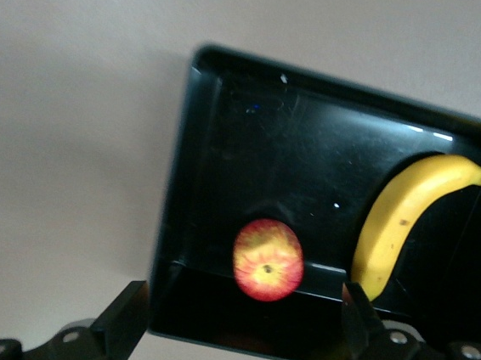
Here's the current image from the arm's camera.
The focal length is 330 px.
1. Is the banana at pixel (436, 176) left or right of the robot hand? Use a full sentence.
With the gripper as reference, the banana at pixel (436, 176) sits to the right.
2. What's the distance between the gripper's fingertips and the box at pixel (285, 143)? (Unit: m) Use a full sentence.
The Euclidean distance from the gripper fingertips to the box at pixel (285, 143) is 0.203 m.
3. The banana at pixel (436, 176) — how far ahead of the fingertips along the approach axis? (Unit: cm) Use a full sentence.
The fingertips would come level with the banana at pixel (436, 176) after a forward move of 15.3 cm.
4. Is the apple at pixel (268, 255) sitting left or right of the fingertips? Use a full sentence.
Measured against the claw, the apple at pixel (268, 255) lies right.
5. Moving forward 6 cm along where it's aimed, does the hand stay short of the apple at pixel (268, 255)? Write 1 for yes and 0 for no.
1
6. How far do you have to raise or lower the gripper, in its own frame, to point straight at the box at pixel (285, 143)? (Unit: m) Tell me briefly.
Move the gripper 0.080 m up.
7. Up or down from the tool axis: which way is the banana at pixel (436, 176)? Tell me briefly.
It's up.
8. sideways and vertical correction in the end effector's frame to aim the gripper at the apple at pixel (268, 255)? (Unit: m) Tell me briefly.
You'd move 0.012 m right and 0.021 m down.
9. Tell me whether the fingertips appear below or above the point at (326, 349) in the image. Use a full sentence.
The fingertips appear above the point at (326, 349) in the image.
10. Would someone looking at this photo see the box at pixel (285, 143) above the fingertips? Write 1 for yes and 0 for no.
1.
